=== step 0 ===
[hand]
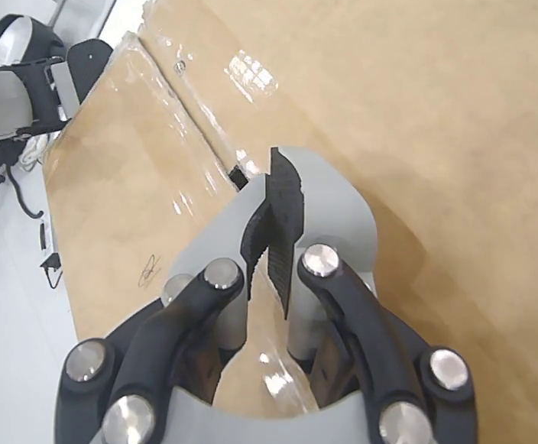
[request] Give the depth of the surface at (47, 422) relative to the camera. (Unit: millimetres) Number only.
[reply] 1583
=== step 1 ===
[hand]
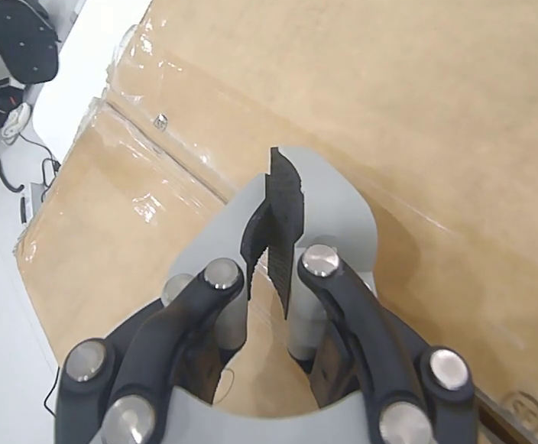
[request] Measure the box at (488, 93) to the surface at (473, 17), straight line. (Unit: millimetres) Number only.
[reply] 29
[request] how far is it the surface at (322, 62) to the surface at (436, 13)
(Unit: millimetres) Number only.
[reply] 44
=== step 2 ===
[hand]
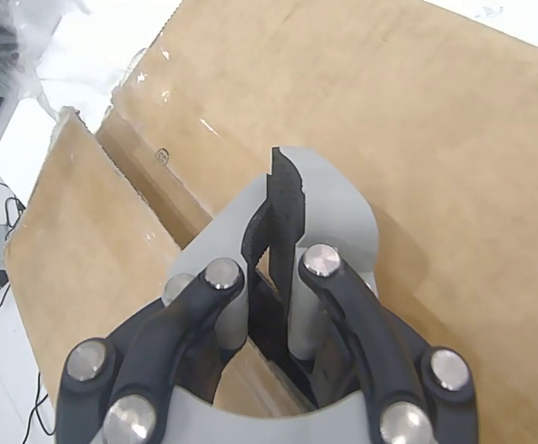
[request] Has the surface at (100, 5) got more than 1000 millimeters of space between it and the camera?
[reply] Nope
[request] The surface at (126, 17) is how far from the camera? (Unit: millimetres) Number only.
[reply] 491
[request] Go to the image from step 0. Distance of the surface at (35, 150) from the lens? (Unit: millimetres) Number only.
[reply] 2000
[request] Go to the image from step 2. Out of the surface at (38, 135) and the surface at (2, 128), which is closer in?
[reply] surface at (38, 135)
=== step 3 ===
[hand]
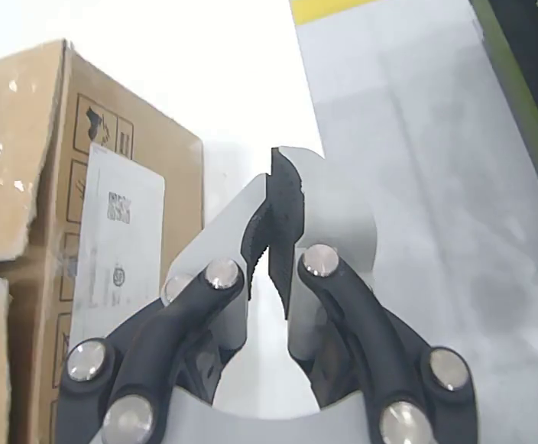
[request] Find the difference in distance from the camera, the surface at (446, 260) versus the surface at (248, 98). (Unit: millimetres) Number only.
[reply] 463
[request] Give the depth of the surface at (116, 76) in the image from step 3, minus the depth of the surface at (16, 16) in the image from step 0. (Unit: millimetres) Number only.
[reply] -1440
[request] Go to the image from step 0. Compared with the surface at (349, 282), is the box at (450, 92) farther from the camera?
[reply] Yep
